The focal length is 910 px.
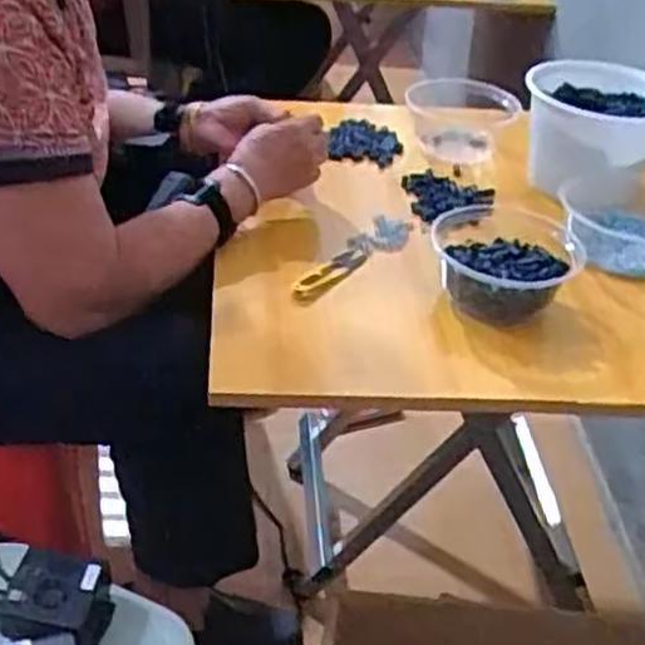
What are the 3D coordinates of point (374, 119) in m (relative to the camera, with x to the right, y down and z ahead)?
(0.072, -0.280, 1.262)

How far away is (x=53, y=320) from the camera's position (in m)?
0.89

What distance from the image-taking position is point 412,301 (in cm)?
93.3

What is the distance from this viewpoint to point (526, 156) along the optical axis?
108.8 cm

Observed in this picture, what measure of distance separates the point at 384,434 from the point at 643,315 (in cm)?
71.4

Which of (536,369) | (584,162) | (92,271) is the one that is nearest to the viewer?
(536,369)

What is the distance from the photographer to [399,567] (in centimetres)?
125.0

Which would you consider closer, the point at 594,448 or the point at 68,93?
the point at 68,93

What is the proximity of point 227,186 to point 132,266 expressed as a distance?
0.14 meters

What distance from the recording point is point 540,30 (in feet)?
8.72

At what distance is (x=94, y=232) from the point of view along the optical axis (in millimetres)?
878

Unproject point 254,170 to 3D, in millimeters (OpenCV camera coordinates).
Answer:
(-76, -169, 1009)

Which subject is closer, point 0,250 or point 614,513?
point 0,250

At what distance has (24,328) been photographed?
2.802 ft

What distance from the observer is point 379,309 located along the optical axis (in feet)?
3.02

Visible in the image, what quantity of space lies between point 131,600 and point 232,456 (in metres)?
0.17

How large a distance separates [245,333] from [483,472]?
1.867 feet

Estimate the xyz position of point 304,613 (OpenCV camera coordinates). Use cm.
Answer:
(-2.4, 37.6, 117.5)

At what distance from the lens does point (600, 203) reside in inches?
40.42

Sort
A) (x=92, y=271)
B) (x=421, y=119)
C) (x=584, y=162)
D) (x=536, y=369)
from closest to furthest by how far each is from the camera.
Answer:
1. (x=536, y=369)
2. (x=92, y=271)
3. (x=584, y=162)
4. (x=421, y=119)

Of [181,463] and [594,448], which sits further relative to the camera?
[594,448]

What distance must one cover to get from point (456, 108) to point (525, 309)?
0.46m

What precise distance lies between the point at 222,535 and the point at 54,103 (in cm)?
47.3
